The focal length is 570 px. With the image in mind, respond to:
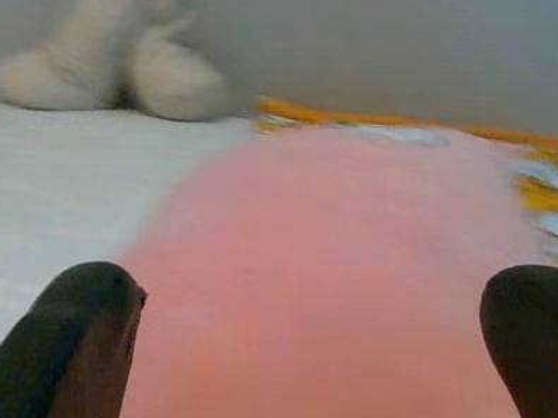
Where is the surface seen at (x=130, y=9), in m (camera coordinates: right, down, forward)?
(-0.291, -0.388, 1.122)

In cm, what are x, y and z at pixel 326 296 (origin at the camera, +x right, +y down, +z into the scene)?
(1.6, 2.9, 18.9)

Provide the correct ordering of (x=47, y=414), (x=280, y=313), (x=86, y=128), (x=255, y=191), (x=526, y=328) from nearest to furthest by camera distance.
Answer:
(x=47, y=414), (x=526, y=328), (x=280, y=313), (x=255, y=191), (x=86, y=128)

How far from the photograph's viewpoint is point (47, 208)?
2.059 ft

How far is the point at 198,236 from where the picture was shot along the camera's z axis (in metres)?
0.246

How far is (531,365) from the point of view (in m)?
0.088

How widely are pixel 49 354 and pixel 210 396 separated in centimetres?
10.0

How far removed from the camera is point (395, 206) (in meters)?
0.250

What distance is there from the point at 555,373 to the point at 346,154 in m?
0.240

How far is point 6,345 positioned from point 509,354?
7.8cm

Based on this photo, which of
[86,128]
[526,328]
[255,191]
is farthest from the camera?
[86,128]

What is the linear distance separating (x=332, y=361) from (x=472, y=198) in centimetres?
15.2

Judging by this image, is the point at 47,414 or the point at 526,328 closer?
the point at 47,414

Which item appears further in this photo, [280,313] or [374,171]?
[374,171]

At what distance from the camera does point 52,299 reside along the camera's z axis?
8.1 centimetres

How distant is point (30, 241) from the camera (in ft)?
1.773

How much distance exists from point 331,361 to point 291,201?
106 mm

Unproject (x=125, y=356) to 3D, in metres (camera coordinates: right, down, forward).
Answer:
(-0.025, 0.025, 0.093)

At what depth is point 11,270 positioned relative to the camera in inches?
18.89

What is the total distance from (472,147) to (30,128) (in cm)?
78.8

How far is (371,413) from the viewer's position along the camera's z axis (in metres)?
0.150

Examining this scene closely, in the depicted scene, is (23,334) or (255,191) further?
(255,191)

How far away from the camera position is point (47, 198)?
2.152ft
